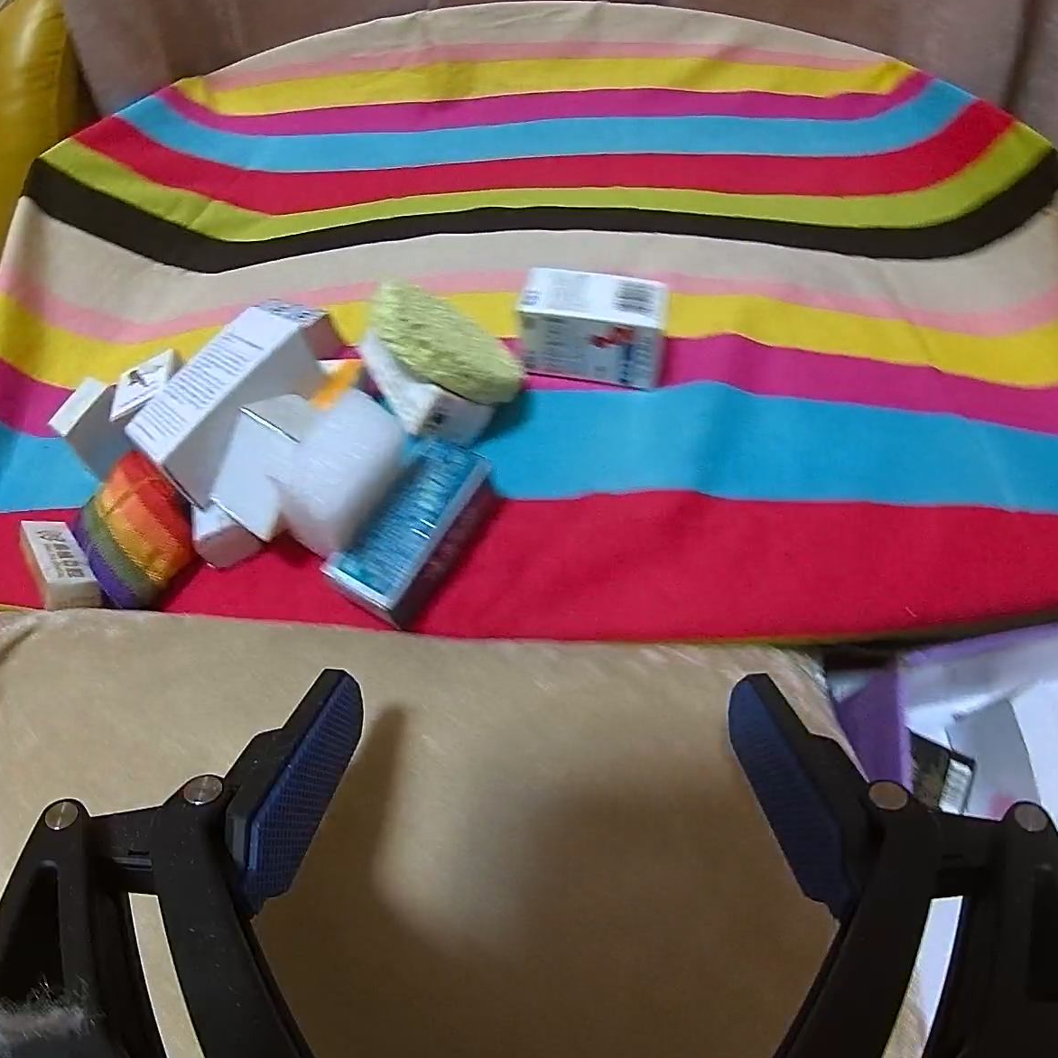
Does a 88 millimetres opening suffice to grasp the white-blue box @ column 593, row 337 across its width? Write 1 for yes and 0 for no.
1
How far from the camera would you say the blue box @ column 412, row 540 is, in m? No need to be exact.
The blue box @ column 412, row 540 sits about 0.19 metres away.
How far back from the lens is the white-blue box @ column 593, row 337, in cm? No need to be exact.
The white-blue box @ column 593, row 337 sits about 24 centimetres away.
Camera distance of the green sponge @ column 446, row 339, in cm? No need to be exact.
The depth is 22 centimetres.
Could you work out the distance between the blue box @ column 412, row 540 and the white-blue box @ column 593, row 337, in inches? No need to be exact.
I'd say 5 inches.
